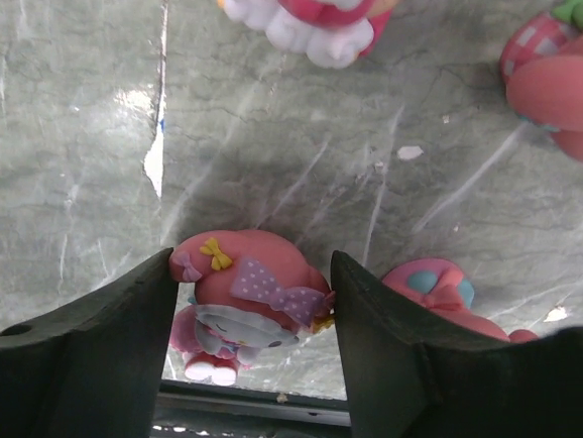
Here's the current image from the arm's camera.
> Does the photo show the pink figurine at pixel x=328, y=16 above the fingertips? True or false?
True
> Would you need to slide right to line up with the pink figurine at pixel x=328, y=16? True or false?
True
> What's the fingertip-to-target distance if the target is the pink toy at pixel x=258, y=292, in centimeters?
3.0
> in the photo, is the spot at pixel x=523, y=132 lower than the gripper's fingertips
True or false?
False
